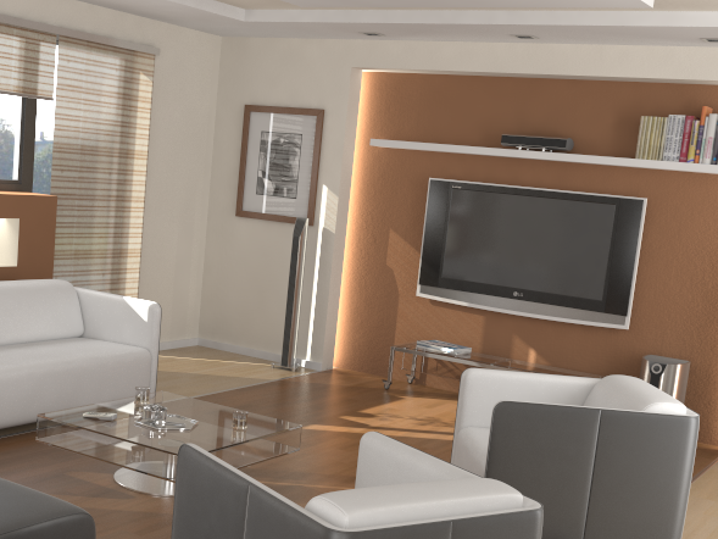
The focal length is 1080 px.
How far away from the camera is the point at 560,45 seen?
738 cm

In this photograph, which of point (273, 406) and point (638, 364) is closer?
point (273, 406)

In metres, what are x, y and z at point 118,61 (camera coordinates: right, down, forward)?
(-1.71, -1.48, 7.73)

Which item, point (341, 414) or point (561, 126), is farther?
point (561, 126)

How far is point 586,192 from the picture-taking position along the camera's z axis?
7.57 m

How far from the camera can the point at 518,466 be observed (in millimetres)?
4613

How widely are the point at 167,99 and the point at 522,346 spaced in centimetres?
325

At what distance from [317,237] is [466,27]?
2.12 metres

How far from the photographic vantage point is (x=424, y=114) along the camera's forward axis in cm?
816

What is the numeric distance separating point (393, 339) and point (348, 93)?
1.89 meters

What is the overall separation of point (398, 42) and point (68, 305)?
10.1 feet

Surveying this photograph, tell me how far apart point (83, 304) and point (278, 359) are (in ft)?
7.13

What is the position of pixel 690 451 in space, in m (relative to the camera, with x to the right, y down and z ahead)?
(1.42, 0.78, 4.68)

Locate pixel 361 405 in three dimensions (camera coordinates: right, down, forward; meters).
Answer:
(0.02, 0.92, 7.27)

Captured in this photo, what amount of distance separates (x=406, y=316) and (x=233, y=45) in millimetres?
2568

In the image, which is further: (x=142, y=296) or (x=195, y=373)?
(x=142, y=296)

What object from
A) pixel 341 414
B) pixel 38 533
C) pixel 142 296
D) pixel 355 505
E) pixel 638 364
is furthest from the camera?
pixel 142 296

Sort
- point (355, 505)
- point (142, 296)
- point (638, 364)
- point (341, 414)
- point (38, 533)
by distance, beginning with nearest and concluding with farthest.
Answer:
point (355, 505) → point (38, 533) → point (341, 414) → point (638, 364) → point (142, 296)

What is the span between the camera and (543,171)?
7719 mm

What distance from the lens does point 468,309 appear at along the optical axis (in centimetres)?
802

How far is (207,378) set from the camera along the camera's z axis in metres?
7.63

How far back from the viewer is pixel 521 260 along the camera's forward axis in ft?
25.3

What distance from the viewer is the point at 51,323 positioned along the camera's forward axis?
6489mm
